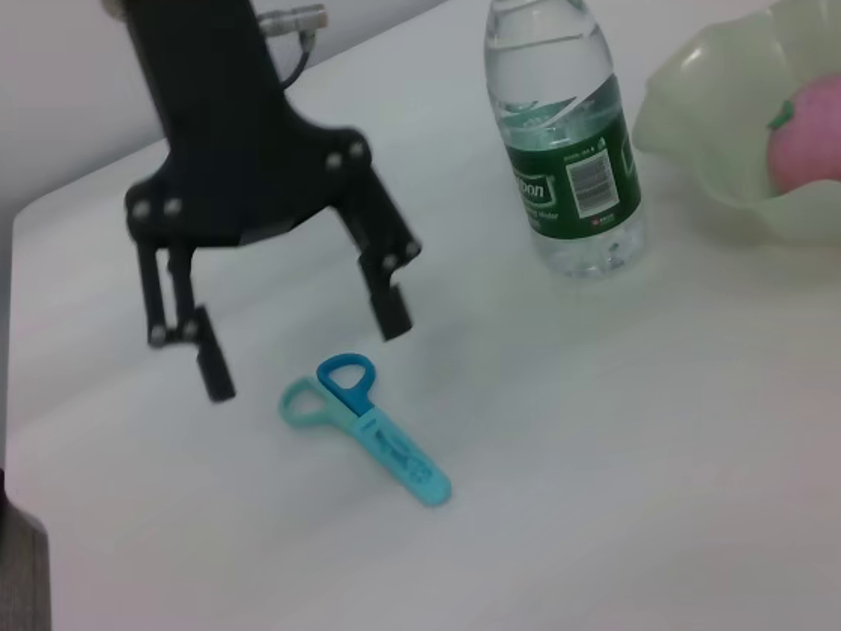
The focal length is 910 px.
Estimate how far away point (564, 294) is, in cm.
46.6
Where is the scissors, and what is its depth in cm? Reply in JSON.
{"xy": [348, 408], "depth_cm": 44.1}
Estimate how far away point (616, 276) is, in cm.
46.4
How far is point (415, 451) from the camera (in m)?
0.404
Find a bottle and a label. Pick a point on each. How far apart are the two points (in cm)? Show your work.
Bottle: at (551, 82), depth ≈ 41.1 cm
Label: at (578, 187), depth ≈ 43.4 cm
Gap across the image ≈ 4.8 cm
Depth gap = 43.4 - 41.1 = 2.3 cm
Straight-line distance = √(gap across the image² + depth gap²) = √(4.8² + 2.3²) = 5.3 cm
